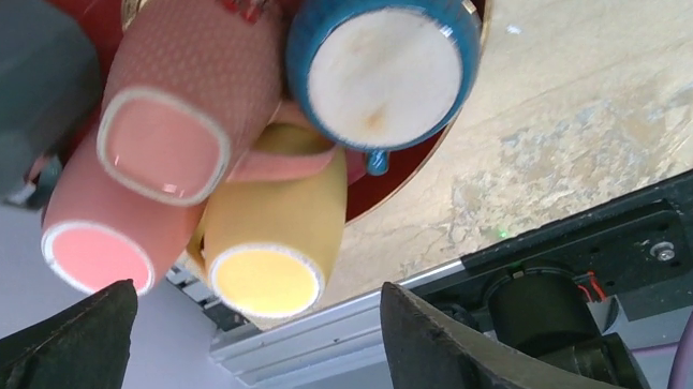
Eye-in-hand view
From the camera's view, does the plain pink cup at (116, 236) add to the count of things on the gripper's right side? no
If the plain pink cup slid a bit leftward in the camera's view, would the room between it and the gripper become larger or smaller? larger
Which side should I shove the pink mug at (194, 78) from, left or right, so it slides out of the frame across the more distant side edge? left
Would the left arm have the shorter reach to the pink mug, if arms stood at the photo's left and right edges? yes
